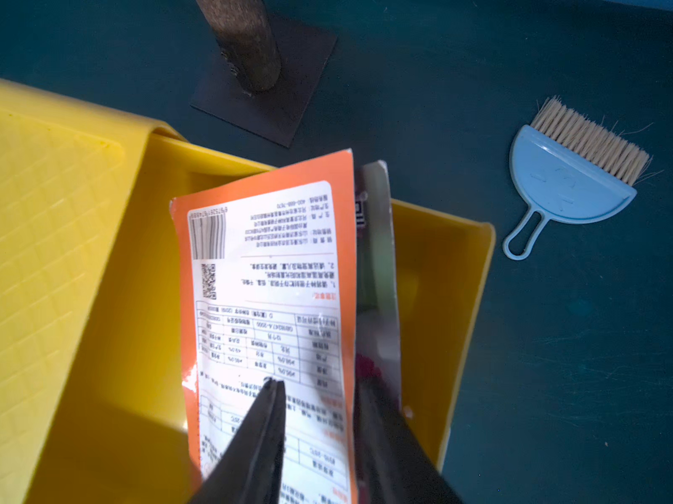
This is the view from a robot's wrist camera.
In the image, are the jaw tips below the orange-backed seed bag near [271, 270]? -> Yes.
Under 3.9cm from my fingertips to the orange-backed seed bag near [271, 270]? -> No.
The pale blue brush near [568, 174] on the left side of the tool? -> No.
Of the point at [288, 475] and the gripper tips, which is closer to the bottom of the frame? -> The point at [288, 475].
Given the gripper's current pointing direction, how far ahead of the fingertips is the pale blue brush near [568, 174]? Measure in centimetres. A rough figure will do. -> 23cm.
